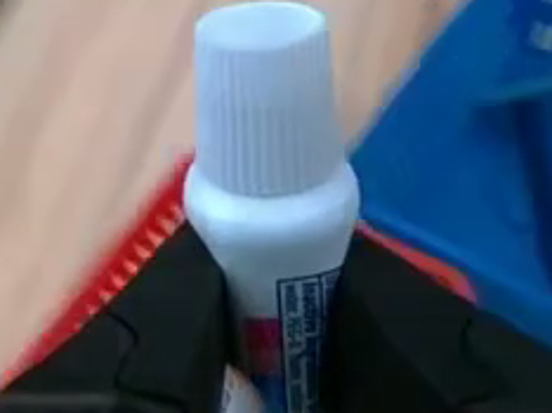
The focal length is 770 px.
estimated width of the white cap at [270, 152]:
1.5 centimetres
